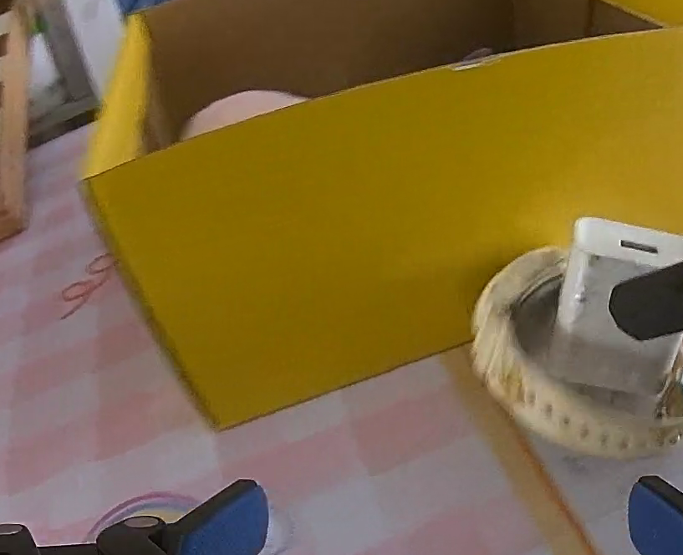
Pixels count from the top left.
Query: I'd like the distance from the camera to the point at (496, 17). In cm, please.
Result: approx. 37.8 cm
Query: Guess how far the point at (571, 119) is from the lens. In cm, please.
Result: approx. 19.3 cm
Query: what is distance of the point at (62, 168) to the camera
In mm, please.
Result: approx. 471 mm
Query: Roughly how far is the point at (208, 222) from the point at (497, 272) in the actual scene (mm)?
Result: approx. 108 mm
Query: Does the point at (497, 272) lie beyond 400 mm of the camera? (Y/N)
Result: N
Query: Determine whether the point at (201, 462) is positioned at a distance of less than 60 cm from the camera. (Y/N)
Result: Y
